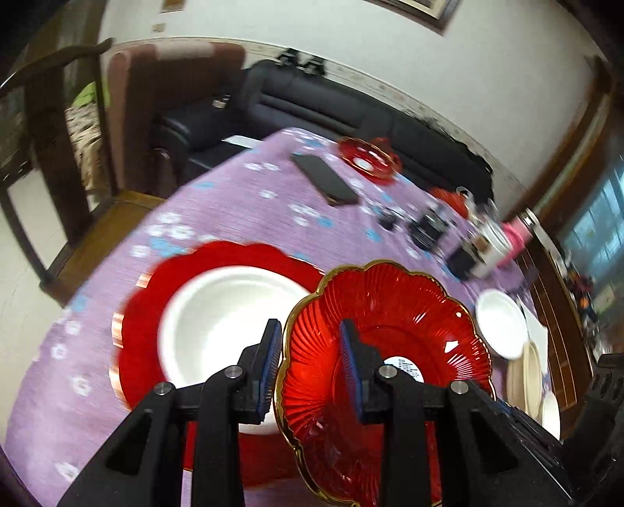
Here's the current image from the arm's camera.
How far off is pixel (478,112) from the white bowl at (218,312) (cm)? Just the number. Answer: 186.2
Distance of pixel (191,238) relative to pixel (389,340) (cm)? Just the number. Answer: 22.1
